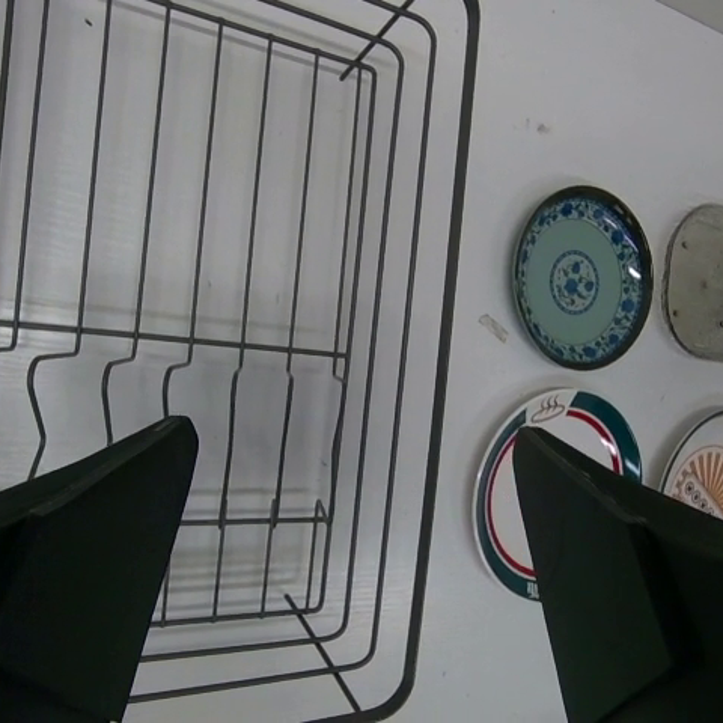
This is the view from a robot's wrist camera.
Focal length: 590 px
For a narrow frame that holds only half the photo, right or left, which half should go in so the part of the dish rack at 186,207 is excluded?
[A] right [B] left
A

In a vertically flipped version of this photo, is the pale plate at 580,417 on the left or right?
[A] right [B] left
A

